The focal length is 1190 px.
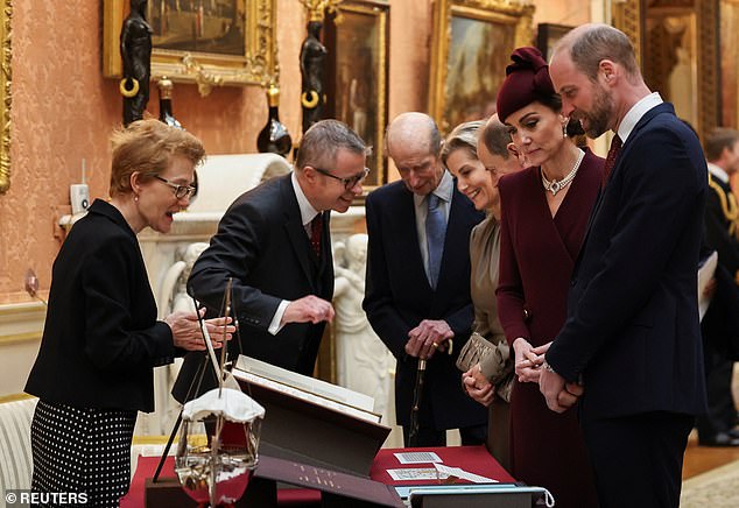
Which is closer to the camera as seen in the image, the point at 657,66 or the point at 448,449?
the point at 448,449

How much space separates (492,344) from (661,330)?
94 cm

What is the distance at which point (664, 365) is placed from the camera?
3104 millimetres

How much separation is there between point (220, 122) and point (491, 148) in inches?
122

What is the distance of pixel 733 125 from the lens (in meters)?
15.5

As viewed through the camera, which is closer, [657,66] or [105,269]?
[105,269]

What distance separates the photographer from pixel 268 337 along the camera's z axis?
4.28m

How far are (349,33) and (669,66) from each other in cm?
893

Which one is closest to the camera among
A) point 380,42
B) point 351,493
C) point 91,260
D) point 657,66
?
point 351,493

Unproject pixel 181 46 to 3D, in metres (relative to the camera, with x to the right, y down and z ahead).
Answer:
(-1.02, -1.13, 6.46)

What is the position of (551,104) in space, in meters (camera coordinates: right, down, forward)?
(0.57, -0.47, 3.70)

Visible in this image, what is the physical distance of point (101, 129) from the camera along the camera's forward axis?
613cm

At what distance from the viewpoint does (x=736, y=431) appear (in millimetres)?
9766

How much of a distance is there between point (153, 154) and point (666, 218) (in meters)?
1.48

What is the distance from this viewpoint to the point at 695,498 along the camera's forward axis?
24.6 feet

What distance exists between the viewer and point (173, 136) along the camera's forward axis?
356 cm

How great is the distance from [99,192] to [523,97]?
10.2ft

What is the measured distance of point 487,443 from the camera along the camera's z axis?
397 cm

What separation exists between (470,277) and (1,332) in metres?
2.30

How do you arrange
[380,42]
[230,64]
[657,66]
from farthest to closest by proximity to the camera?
1. [657,66]
2. [380,42]
3. [230,64]

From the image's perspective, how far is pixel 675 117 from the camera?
10.6 ft

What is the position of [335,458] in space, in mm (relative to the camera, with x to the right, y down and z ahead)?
(-91, 544, 3156)

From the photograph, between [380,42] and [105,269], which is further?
[380,42]
